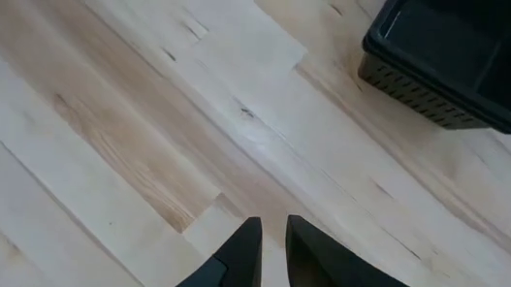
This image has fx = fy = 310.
Prompt: In this wrist-cam shot, should you move up or down to point straight at the black basket near (x=459, y=58)?
Response: Up

Prompt: What's the remaining forward stroke to the black basket near (x=459, y=58)? Roughly is fine. Don't use digits.
Response: Eighteen centimetres

Prompt: Should the end effector go left or right so it's aligned with the black basket near (x=459, y=58)?
Response: Right

